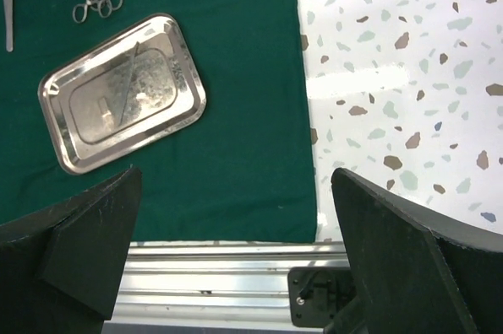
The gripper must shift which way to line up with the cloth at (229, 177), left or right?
left

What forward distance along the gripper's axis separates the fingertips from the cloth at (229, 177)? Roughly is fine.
6 inches

